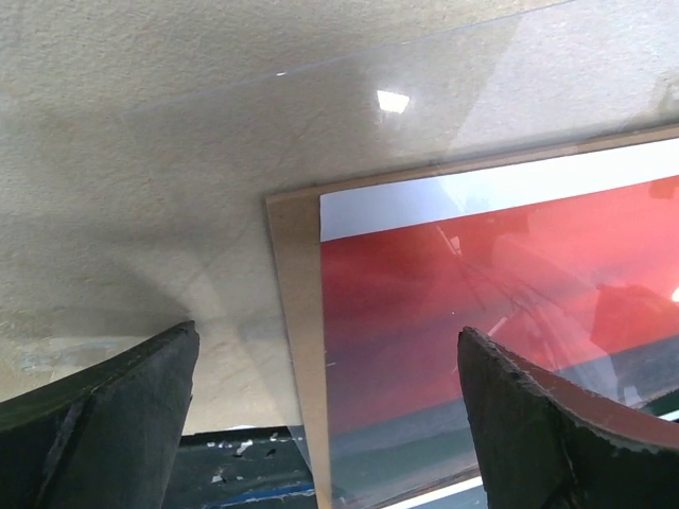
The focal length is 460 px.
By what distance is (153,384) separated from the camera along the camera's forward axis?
0.111 m

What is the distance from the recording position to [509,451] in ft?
0.323

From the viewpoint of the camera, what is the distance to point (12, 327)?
4.94 inches

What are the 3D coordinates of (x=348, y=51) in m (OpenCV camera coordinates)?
(0.002, -0.045, 0.102)

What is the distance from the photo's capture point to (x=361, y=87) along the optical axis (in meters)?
0.108

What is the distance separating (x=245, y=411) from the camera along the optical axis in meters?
0.193

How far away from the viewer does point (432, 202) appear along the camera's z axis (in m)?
0.137

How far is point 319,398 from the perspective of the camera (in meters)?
0.200

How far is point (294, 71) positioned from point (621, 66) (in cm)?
9.4

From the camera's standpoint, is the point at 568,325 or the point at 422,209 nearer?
the point at 422,209

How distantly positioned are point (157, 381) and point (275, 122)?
69mm

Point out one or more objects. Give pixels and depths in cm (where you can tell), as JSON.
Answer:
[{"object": "brown board", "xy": [296, 306], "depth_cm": 15.3}, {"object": "clear sheet", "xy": [491, 95]}]

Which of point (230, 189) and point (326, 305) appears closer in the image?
point (230, 189)

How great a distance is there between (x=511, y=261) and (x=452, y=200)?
4.8cm

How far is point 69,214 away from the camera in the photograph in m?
0.109

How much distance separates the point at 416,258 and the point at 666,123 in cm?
9.5

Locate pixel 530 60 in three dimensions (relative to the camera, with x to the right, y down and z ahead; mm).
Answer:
(50, -50, 116)

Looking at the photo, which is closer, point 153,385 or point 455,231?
point 153,385
